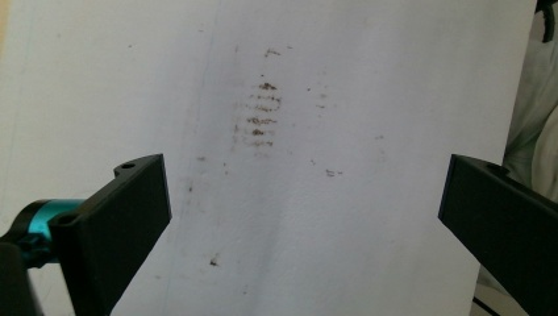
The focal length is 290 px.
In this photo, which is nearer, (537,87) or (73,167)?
(73,167)

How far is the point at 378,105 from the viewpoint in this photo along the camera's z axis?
0.277m

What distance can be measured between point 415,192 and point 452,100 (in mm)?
96

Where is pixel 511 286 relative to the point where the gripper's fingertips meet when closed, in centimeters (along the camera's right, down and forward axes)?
(4.9, 3.1, -3.9)

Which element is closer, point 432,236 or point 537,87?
point 432,236

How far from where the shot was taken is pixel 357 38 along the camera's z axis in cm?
27.6

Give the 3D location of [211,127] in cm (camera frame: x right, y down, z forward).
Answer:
(-6.6, -3.0, 27.9)

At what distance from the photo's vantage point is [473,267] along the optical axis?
0.278m

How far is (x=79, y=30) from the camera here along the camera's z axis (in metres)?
0.279

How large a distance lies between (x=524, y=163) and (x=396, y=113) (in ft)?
0.850

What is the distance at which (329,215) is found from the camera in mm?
279

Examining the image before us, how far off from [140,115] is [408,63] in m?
0.267

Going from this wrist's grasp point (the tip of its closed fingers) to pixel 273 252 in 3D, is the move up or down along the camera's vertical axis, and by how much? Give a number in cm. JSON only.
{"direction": "down", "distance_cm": 9.0}

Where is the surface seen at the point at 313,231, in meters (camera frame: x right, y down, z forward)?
(0.034, 0.071, 0.279)

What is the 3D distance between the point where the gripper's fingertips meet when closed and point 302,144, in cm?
16.7

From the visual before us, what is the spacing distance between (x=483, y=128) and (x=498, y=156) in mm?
30

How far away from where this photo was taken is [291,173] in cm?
27.8

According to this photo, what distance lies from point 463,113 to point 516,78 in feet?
0.201

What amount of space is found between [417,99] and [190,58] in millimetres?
225

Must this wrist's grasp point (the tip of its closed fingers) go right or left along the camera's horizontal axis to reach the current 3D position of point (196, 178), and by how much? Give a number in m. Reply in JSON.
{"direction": "left", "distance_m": 0.090}

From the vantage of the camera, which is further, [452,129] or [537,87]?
[537,87]

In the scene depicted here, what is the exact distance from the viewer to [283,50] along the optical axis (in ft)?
0.909

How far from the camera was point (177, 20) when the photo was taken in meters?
0.278

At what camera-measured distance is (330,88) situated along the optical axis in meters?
0.277

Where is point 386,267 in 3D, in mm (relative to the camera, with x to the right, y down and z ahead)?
(105, 108, 279)
